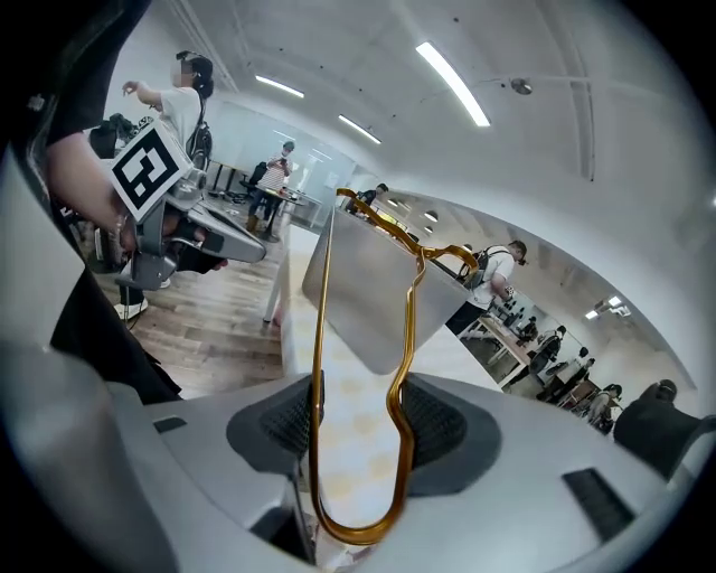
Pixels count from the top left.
(1) Pick the nearer of the spot at (x=270, y=281) and the spot at (x=299, y=403).
Solution: spot at (x=299, y=403)
(2) I need to know: is the spot at (x=248, y=323) nearer the camera than the spot at (x=303, y=434) is? True or false?
Solution: false
(3) Looking at this photo, is the spot at (x=272, y=363) or the spot at (x=244, y=382) farther from where the picture was taken?
Solution: spot at (x=272, y=363)
(4) At what distance from the camera does the spot at (x=412, y=430) appear, in cm? Roughly is fine. Just the number.
Solution: 8
